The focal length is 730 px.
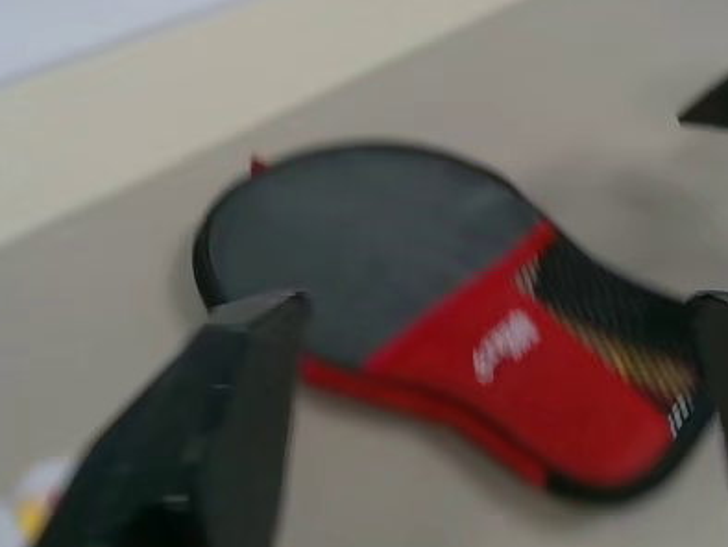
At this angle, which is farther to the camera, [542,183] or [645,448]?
[542,183]

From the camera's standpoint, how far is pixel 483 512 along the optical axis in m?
0.261

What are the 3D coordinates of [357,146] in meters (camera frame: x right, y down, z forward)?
(-0.003, -0.072, 0.413)

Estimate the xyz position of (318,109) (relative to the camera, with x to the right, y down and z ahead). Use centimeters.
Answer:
(-2.8, -10.4, 46.7)

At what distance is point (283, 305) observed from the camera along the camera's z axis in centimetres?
9.6

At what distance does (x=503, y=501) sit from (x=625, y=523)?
4.3 centimetres

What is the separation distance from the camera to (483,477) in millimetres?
270

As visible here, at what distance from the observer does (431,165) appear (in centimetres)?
39.4

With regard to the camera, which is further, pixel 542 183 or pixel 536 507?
pixel 542 183

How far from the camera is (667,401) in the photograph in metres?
0.267

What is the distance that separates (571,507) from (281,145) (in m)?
0.273

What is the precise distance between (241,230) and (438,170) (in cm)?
10.8

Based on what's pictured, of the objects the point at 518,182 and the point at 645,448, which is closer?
the point at 645,448

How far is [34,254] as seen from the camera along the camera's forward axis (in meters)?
0.387

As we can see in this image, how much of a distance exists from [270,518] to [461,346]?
22.2cm

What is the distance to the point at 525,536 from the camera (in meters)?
0.252

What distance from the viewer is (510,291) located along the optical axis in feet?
1.043

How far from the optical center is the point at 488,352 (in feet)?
0.964

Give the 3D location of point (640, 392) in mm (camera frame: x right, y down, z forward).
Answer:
(106, 46, 272)

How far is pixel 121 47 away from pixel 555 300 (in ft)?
1.319

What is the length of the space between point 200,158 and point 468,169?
159 millimetres
